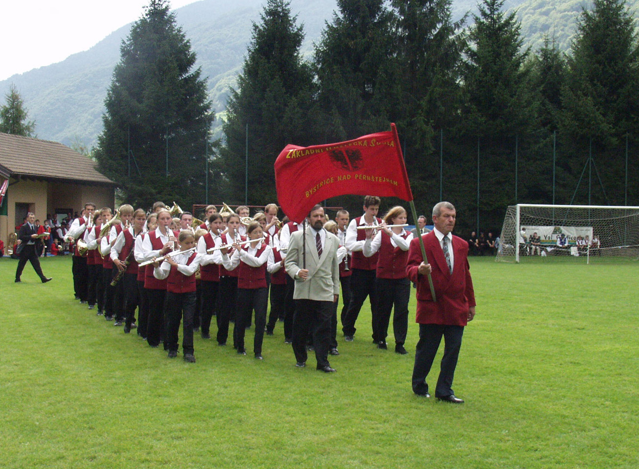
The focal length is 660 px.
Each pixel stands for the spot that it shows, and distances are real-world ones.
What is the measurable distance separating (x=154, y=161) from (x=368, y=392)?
29.6 meters

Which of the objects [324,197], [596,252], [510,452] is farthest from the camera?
[596,252]

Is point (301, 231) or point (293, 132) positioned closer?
point (301, 231)

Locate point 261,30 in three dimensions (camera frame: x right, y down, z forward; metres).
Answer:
(-3.07, -10.81, 34.75)

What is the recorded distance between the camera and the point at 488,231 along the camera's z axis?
33124 millimetres

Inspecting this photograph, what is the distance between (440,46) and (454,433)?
31491 millimetres

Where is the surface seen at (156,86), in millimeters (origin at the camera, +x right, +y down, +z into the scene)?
(-8523, -7748, 34456)

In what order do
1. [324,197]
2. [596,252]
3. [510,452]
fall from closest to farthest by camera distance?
1. [510,452]
2. [324,197]
3. [596,252]

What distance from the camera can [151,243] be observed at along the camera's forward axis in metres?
8.82

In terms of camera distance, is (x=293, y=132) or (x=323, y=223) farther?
(x=293, y=132)

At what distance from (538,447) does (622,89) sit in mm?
33377

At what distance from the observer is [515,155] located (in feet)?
110

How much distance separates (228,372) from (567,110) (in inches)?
1217

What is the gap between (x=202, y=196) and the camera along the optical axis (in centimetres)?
3328

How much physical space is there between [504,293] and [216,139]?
2399 cm

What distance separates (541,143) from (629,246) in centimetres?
693

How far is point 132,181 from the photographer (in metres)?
33.9

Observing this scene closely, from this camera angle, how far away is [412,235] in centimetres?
905

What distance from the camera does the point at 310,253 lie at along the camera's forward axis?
7.84 metres

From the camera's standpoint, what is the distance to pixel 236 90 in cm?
3596

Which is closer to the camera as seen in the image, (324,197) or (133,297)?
(324,197)

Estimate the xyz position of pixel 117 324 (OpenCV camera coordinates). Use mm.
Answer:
(-3346, 1488, 10941)

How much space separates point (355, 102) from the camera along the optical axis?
33.4 metres
